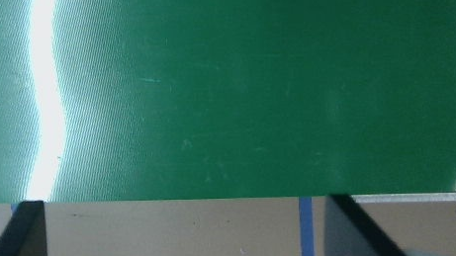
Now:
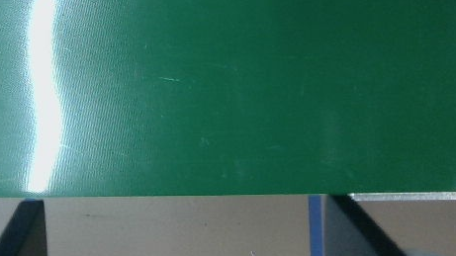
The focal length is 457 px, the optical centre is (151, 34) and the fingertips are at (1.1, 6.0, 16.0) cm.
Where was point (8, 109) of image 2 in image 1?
out of view
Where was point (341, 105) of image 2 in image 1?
[328, 105]
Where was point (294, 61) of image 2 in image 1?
[279, 59]
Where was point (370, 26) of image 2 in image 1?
[359, 21]
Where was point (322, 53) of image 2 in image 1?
[309, 51]
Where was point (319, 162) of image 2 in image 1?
[305, 164]
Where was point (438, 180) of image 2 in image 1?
[430, 181]
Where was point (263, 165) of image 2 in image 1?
[248, 168]
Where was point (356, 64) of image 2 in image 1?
[344, 62]
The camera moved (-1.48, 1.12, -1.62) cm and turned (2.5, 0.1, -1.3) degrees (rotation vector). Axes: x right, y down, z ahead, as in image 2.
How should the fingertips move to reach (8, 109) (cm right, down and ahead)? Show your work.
In image 1: out of view, so can't triangulate
Estimated depth: about 32.2 cm
Right of the camera = (x - centre x) * depth / focal length = (8 - 151) * 32.2 / 457 = -10.1 cm
Down from the camera = (y - centre y) * depth / focal length = (109 - 34) * 32.2 / 457 = 5.3 cm
From the fingertips = (right, down, depth) - fingertips = (-10.1, 5.3, 32.2) - (1.1, 6.0, 16.0) = (-11.2, -0.7, 16.2) cm
Between the fingers? no
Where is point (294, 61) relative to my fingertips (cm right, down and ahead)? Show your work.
In image 1: (279, 59)
Lens distortion: small
With the camera's turn undone = (279, 59) rotated by (-2.5, -0.1, 1.3) degrees = (278, 82)
Parallax in y = 82 - 61 = 21 px
Pixels from centre = 82 - 34 = 48 px
Depth = (focal length * move down - pixels from centre * move ahead) / parallax = (457 * 1.12 - 48 * (-1.62)) / 21 = (511.84 - (-77.76)) / 21 = 589.6 / 21 = 28.1 cm
Right of the camera = (x - centre x) * depth / focal length = (294 - 151) * 28.1 / 457 = 8.8 cm
Down from the camera = (y - centre y) * depth / focal length = (61 - 34) * 28.1 / 457 = 1.7 cm
From the fingertips = (right, down, depth) - fingertips = (8.8, 1.7, 28.1) - (1.1, 6.0, 16.0) = (7.7, -4.3, 12.1) cm
Between the fingers? no
